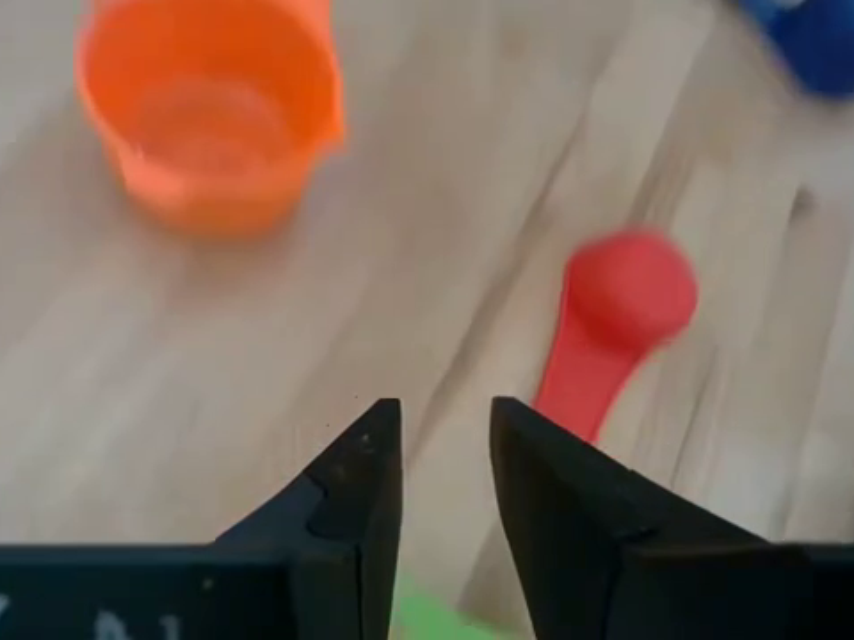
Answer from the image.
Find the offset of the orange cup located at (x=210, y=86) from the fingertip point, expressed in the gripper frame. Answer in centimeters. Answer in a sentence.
Using the gripper's own axes, the move from the fingertips to the orange cup located at (x=210, y=86) is 8.3 cm left, 6.7 cm up and 15.2 cm forward.
